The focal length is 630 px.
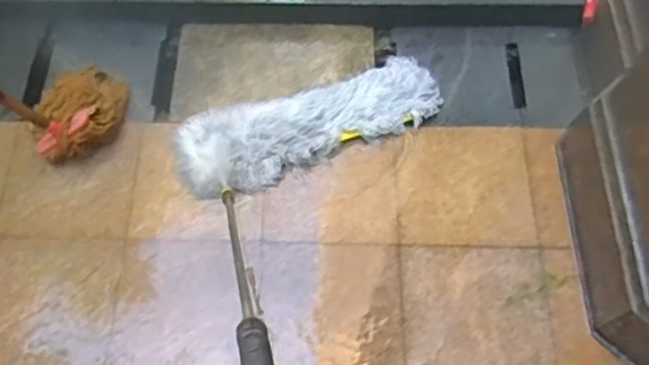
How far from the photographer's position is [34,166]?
1475 millimetres

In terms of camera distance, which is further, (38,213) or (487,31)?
(487,31)

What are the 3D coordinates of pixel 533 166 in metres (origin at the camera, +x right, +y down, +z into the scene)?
(0.474, -0.035, 1.456)

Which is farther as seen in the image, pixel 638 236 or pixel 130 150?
pixel 130 150

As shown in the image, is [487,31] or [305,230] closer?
[305,230]

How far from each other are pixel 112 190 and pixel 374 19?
78.7 centimetres

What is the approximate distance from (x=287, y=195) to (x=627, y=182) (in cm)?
68.1

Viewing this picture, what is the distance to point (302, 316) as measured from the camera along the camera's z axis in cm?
131.0

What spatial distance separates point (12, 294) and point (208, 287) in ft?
1.38

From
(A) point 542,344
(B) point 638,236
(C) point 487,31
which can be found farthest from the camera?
(C) point 487,31

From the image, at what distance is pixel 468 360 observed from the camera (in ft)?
4.15

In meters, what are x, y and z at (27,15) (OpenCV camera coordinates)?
(-0.819, -0.461, 1.715)

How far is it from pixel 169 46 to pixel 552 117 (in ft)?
3.26

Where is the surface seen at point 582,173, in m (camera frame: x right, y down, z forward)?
(0.536, -0.019, 1.337)

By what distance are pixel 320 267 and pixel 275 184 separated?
21.5cm

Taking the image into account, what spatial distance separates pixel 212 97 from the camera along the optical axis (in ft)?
5.16

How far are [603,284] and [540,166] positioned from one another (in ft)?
1.03

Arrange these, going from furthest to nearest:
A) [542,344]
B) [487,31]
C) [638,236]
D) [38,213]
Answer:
[487,31] → [38,213] → [542,344] → [638,236]

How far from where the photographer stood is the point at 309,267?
1348 millimetres

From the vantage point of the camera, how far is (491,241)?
1389mm

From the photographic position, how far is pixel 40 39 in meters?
1.68

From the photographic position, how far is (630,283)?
116.1 cm

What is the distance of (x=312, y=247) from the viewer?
1.37m
